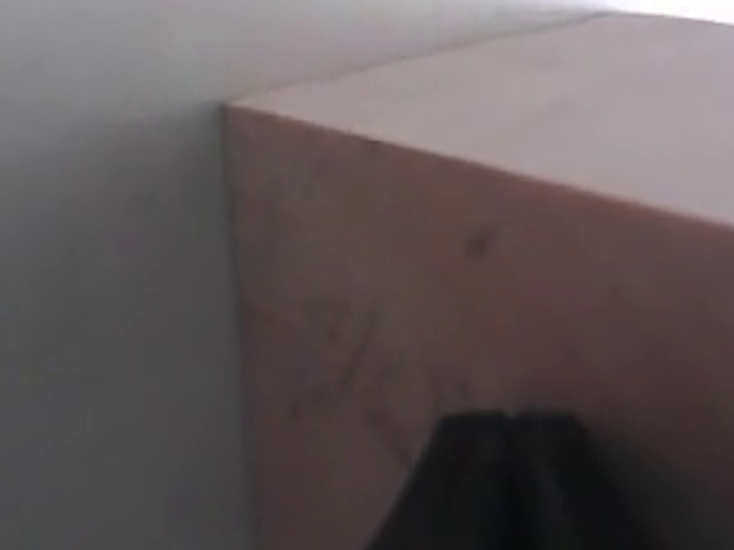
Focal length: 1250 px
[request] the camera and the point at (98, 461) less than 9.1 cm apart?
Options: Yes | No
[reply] No
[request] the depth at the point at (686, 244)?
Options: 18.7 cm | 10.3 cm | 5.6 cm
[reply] 10.3 cm
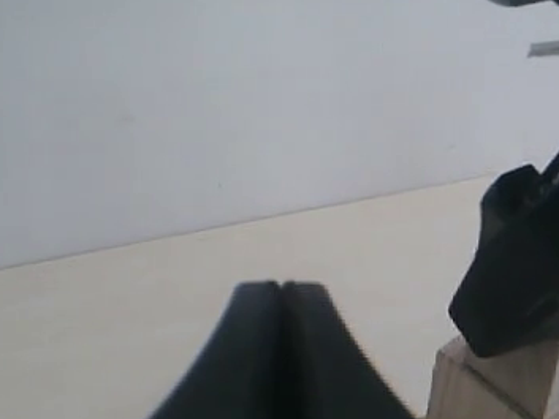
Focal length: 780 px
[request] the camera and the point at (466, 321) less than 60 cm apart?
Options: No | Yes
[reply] Yes
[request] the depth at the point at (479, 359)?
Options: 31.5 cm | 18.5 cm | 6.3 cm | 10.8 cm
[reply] 31.5 cm
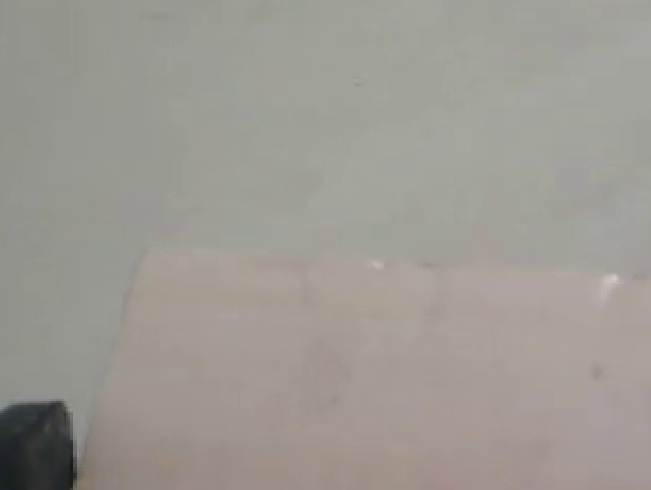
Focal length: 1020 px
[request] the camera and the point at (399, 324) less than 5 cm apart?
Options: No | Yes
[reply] No
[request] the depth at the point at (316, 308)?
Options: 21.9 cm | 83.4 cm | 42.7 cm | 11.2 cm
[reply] 11.2 cm
